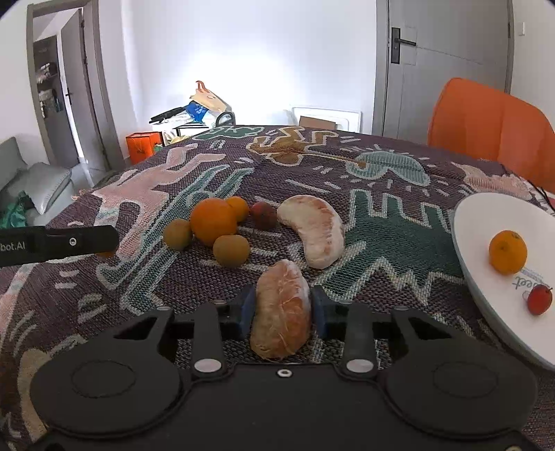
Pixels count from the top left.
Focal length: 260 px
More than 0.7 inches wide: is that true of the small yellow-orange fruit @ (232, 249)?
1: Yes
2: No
1: Yes
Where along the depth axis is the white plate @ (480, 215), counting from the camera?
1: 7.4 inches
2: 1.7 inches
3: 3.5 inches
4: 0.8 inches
1: 7.4 inches
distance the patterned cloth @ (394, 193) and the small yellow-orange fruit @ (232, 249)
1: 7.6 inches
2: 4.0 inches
1: 7.6 inches
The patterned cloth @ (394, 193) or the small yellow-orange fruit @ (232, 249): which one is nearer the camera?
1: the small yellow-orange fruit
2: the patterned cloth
1: the small yellow-orange fruit
